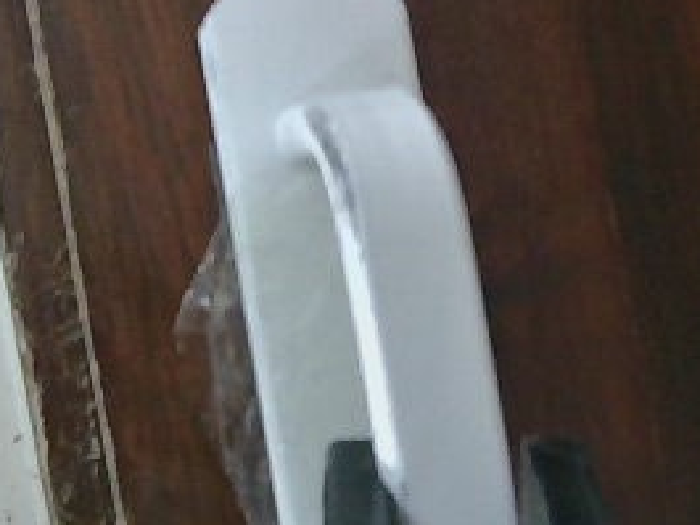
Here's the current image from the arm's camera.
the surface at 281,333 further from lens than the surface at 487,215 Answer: Nope
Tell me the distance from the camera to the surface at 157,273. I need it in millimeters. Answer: 220
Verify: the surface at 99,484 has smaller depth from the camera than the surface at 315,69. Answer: Nope
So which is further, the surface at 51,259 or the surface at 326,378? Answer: surface at 51,259
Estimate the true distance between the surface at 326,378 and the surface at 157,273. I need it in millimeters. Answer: 66
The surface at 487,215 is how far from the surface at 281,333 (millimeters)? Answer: 73
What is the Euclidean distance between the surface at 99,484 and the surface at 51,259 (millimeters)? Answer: 42
